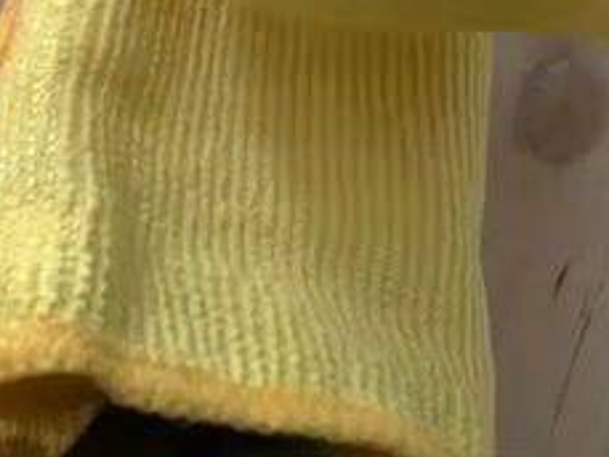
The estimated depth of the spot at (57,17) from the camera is 9.8 cm.
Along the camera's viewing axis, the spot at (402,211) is 11.0 cm out.
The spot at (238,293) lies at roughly 9.4 cm from the camera.
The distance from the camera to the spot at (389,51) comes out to 11.4 cm.
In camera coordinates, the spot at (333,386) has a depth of 9.4 cm.
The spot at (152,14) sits 10.1 cm from the camera.
